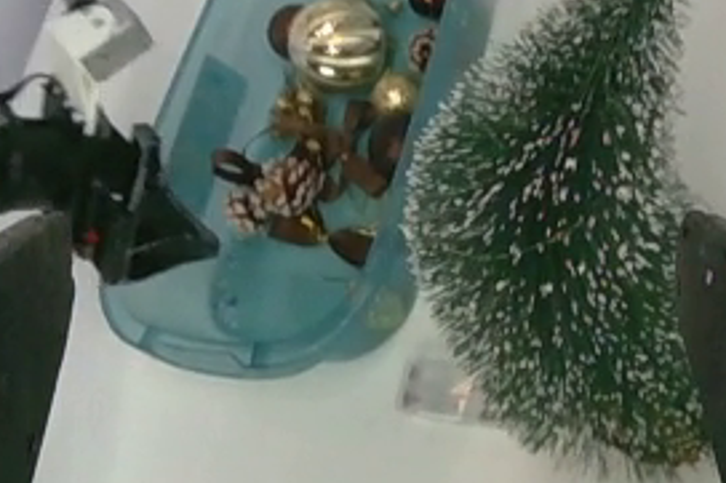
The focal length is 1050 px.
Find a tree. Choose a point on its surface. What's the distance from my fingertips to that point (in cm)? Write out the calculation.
Where the fingertips would meet: pixel (369, 239), depth ≈ 14.9 cm
Tree: pixel (545, 201), depth ≈ 28.6 cm
Ahead = object depth - fingertip depth = 28.6 - 14.9 = 13.7 cm
Right of the fingertips ≈ 4.7 cm
Down from the fingertips ≈ 0.5 cm
Total distance = √(ahead² + right² + down²) = √(13.7² + 4.7² + 0.5²) = 14.5 cm
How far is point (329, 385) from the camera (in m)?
0.701
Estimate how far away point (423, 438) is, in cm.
64.3
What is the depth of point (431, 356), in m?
0.666
